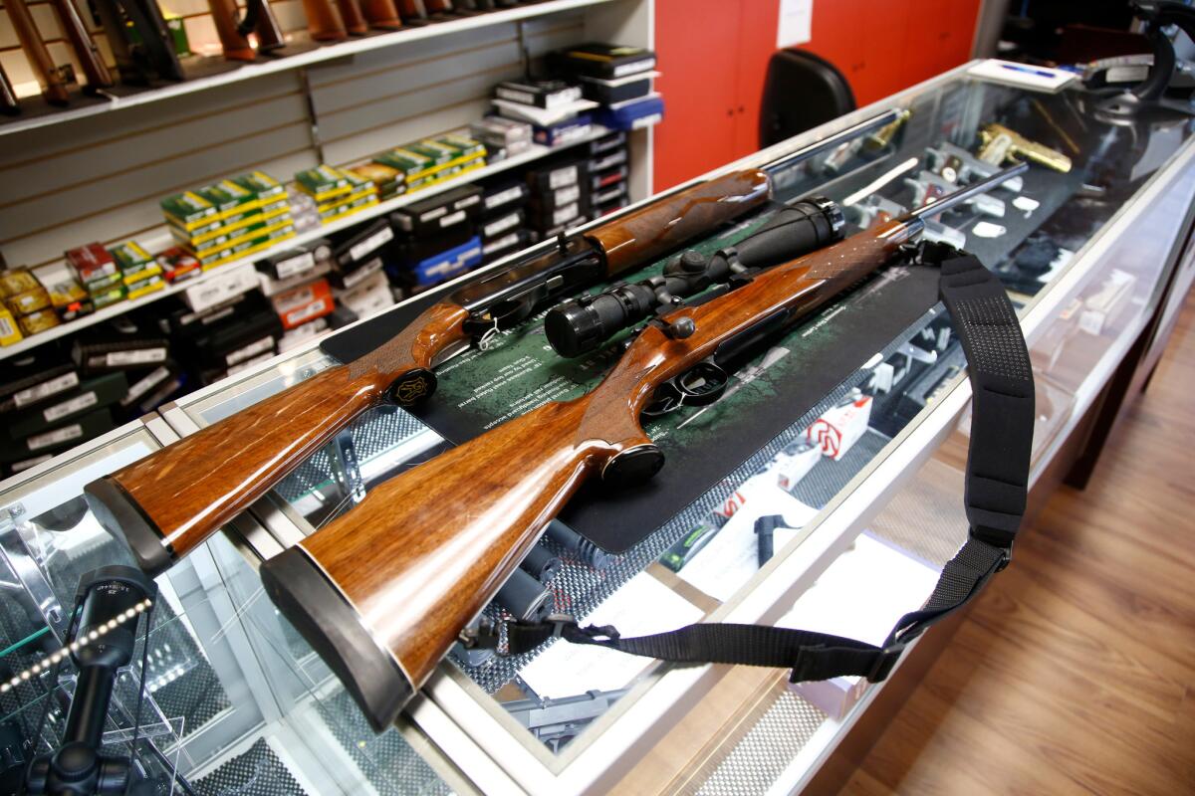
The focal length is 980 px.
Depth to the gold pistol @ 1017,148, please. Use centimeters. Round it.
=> 187 cm
